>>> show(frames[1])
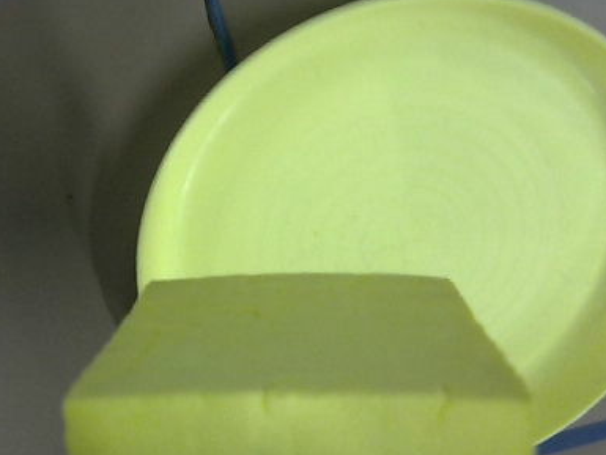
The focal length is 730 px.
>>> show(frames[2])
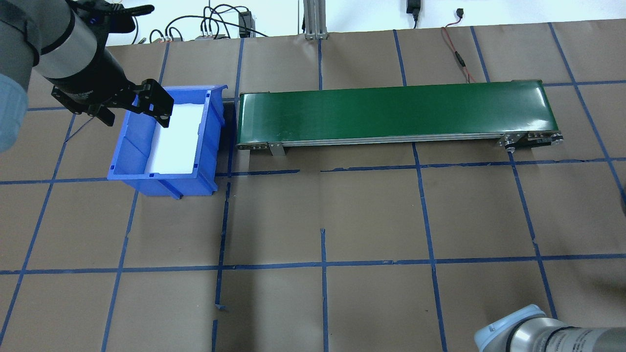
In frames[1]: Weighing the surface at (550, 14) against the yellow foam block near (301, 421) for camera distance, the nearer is the yellow foam block near (301, 421).
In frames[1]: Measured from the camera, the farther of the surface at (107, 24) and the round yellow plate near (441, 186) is the round yellow plate near (441, 186).
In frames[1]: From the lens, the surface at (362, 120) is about 256 mm away.
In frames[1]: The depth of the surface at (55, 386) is 287 mm.
